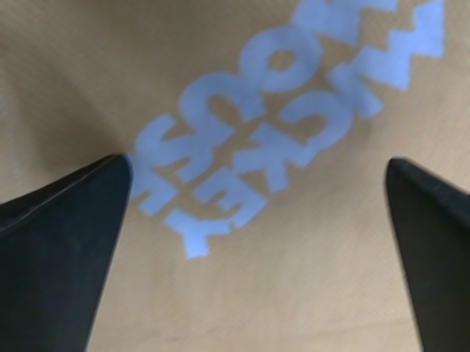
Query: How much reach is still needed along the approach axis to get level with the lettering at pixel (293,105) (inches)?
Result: 0.7 in
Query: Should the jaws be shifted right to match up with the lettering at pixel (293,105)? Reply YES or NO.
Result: YES
